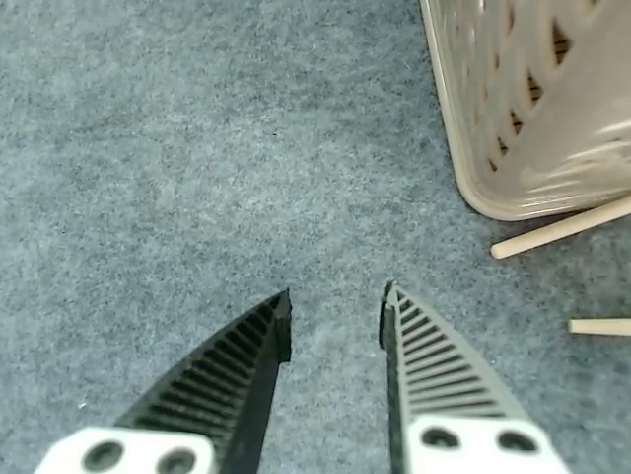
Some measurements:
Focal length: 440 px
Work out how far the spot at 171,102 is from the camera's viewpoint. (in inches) 8 inches
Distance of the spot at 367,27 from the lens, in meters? 0.19 meters
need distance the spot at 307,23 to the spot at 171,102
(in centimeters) 7 centimeters
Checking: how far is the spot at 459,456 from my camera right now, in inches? 3 inches
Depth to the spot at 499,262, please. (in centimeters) 16 centimeters
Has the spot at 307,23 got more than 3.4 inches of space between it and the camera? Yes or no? Yes
